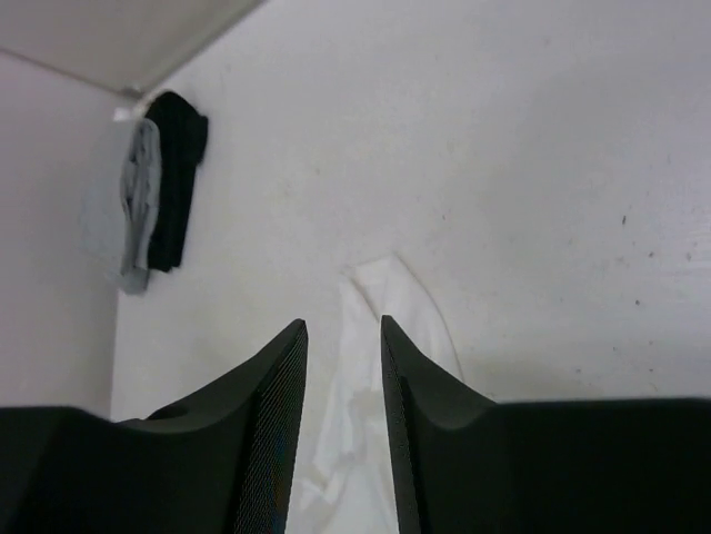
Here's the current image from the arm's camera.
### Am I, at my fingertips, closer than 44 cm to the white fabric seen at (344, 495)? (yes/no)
Yes

